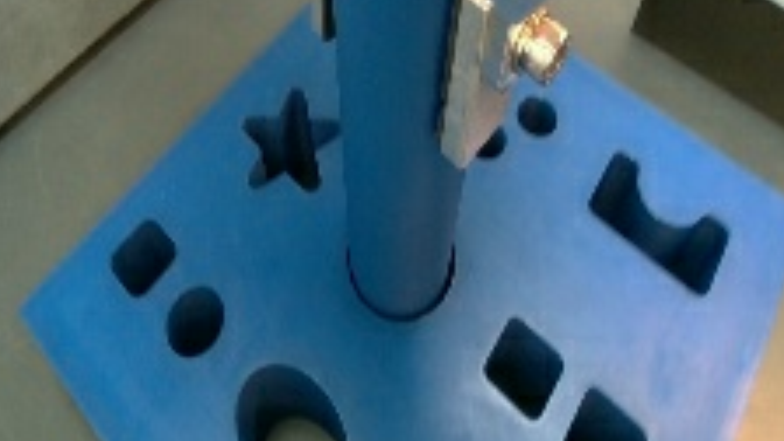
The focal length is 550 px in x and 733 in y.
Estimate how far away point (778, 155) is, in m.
0.30
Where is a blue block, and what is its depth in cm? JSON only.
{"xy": [558, 435], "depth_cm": 19.0}
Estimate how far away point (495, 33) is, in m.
0.11
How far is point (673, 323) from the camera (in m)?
0.21
